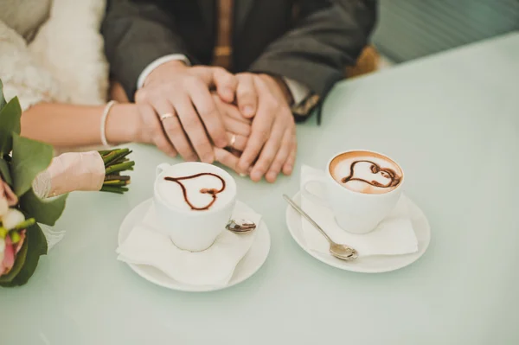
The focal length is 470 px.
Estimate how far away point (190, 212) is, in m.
0.58
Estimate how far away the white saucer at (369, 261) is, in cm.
64.3
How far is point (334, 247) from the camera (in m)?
0.64
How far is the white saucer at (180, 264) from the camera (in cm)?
61.1
